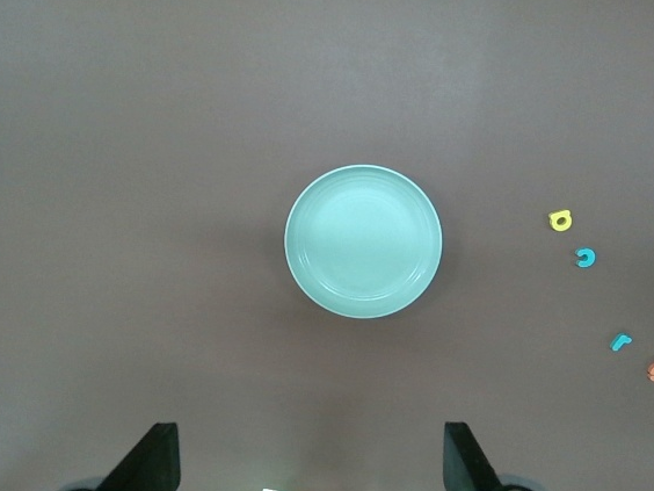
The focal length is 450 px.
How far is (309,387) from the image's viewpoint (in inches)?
25.43

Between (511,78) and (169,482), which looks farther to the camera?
(511,78)

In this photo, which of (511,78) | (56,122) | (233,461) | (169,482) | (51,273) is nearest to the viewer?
(169,482)

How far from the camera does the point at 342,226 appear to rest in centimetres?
58.5

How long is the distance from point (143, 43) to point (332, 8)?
9.28 inches

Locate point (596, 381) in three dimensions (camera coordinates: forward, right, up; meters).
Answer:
(0.601, 0.374, -0.188)

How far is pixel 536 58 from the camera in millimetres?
522

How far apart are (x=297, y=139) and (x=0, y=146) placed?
0.400 meters

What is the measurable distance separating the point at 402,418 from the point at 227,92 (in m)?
0.505

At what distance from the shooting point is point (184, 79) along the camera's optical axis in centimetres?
56.9

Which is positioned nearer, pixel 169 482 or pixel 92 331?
pixel 169 482

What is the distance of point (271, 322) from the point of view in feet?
2.064

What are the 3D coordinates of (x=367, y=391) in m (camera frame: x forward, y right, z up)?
(0.638, 0.058, -0.210)

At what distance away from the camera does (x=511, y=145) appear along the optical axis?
54.6cm

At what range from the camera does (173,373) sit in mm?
663

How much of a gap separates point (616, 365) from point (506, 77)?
0.411 m

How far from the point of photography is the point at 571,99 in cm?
52.7

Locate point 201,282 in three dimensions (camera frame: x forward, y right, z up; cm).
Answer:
(62.6, -17.4, -5.2)

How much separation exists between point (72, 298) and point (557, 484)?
30.01 inches

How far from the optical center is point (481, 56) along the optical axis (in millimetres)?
527

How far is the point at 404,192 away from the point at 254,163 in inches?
7.63

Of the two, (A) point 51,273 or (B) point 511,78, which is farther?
(A) point 51,273

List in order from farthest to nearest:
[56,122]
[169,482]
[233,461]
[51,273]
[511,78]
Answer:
[233,461] > [51,273] > [56,122] > [511,78] > [169,482]
